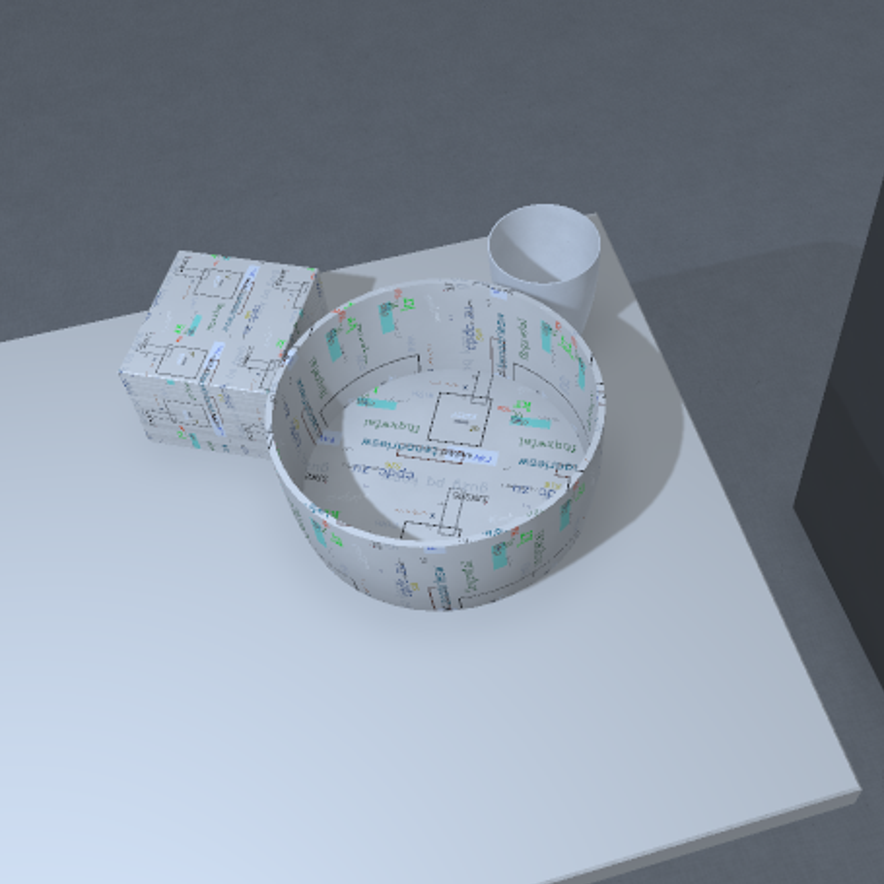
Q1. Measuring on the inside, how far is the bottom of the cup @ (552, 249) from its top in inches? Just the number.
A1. 3.7

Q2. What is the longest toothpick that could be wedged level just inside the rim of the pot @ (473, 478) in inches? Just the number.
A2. 9.2

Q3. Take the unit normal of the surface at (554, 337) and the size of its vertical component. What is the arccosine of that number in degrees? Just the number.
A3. 89

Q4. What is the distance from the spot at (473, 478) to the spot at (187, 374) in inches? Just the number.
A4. 9.0

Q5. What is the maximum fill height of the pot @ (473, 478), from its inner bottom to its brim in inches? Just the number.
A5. 3.8

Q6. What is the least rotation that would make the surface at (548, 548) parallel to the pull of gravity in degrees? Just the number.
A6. 5

